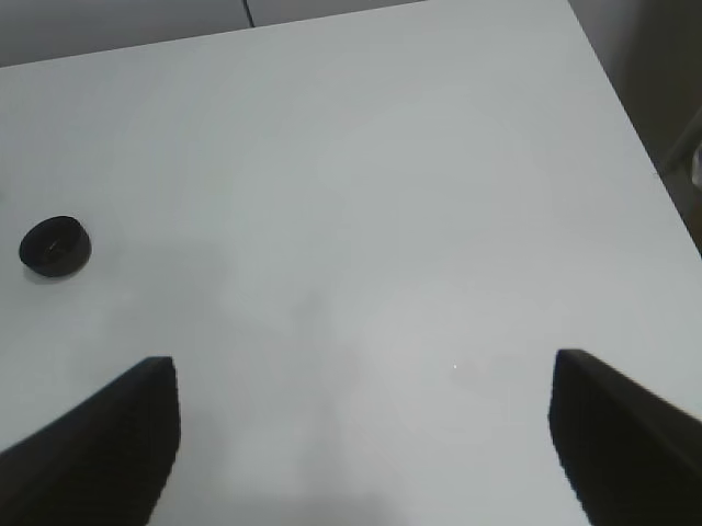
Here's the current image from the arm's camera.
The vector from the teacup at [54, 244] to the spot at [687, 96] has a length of 0.948 m.
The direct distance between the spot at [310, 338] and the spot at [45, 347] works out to 0.200 m.
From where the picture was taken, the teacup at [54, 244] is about 0.459 m away.
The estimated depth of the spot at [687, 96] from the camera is 0.910 m.
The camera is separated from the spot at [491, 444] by 0.347 m.
